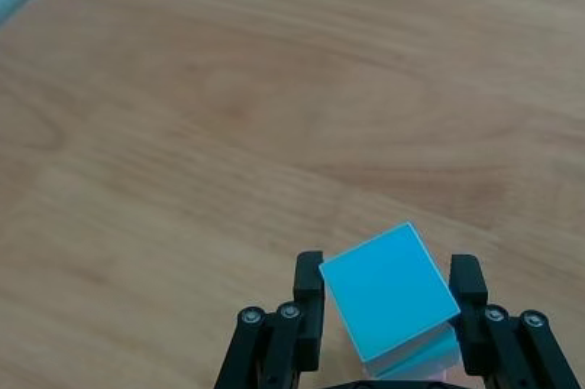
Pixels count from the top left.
Input: Before I do anything, I need to know how wide the blue block located at [396, 304] is. Roughly is fine. Tell me briefly.
Output: The blue block located at [396, 304] is approximately 3 cm in width.
Input: In this picture, how far from the camera is the blue block located at [396, 304]? Roughly is fine. Tell me briefly.
Output: The z-distance from the camera to the blue block located at [396, 304] is 15 cm.
